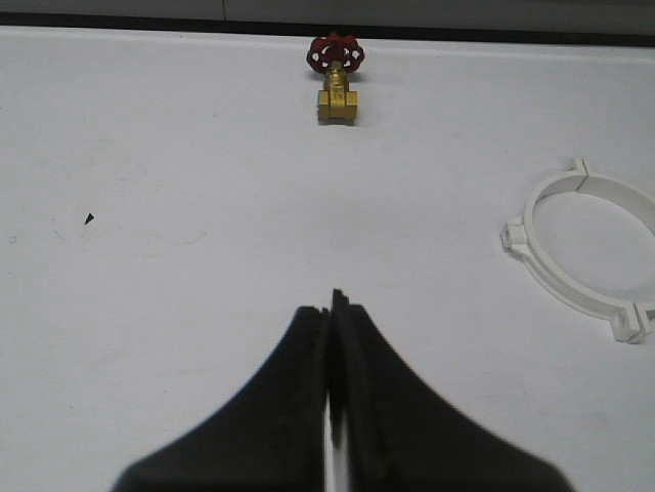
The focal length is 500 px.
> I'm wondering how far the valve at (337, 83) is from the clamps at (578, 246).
239 millimetres
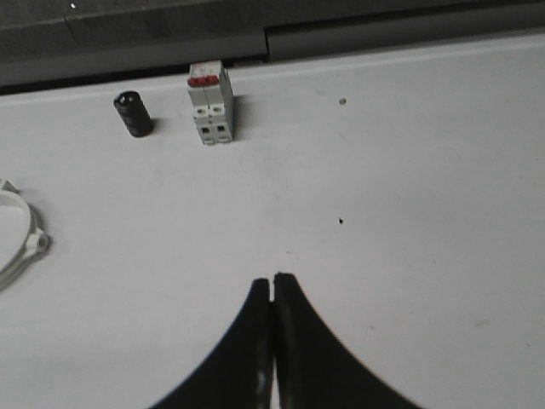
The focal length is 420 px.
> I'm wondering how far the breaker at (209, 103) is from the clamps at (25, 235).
224 millimetres
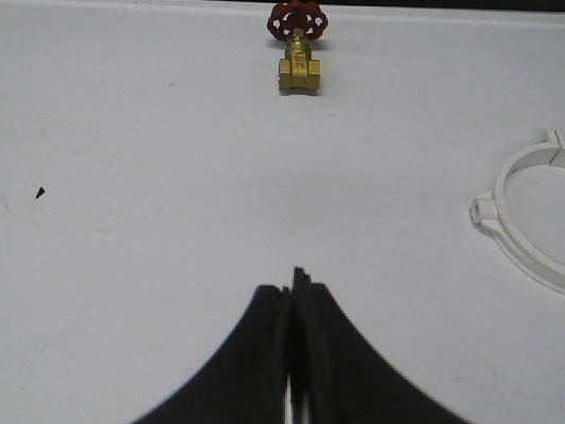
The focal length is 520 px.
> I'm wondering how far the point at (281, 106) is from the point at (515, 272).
221 millimetres
